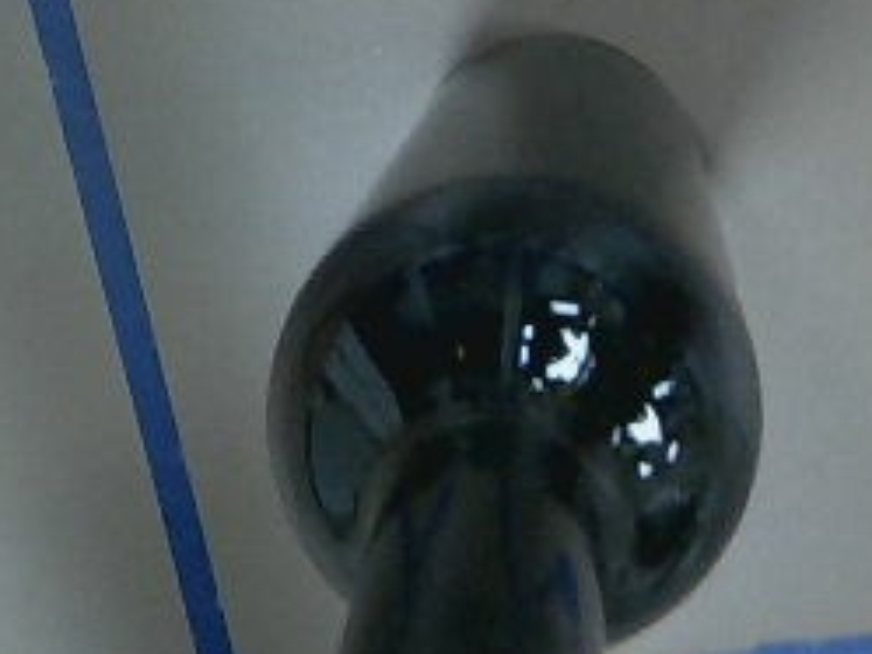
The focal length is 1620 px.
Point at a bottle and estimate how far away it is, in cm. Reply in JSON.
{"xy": [516, 386], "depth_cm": 20.7}
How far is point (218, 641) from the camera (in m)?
0.420
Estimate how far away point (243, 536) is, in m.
0.412
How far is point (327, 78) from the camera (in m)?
0.381
